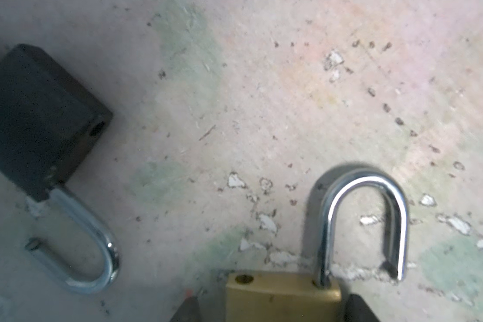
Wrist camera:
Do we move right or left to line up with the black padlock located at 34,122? left
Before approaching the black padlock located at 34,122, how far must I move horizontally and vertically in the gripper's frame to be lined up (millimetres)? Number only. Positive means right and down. -64, -56
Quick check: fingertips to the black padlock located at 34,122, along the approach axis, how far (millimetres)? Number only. 13
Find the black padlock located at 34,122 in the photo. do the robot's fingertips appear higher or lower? lower
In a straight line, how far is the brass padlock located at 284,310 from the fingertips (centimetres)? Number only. 0.9
